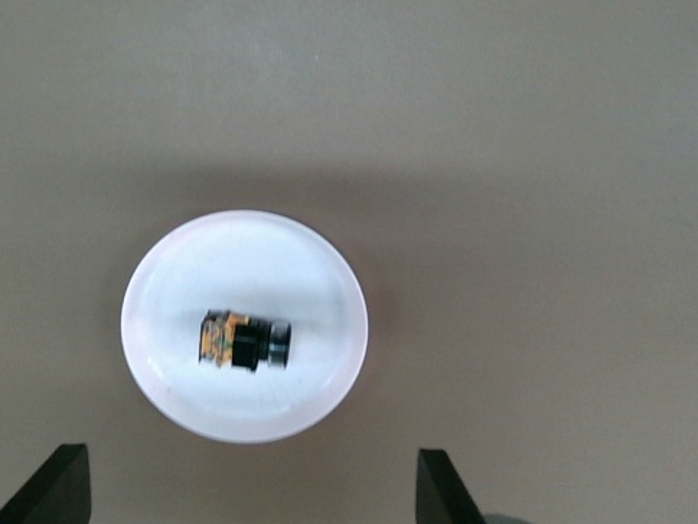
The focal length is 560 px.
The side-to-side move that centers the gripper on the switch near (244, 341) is 2.4 centimeters to the left.
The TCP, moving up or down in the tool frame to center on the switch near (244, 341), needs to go 2.8 centimeters down.
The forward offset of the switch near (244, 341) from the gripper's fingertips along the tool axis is 24.1 centimeters.
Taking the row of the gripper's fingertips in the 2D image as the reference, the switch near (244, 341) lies above it.
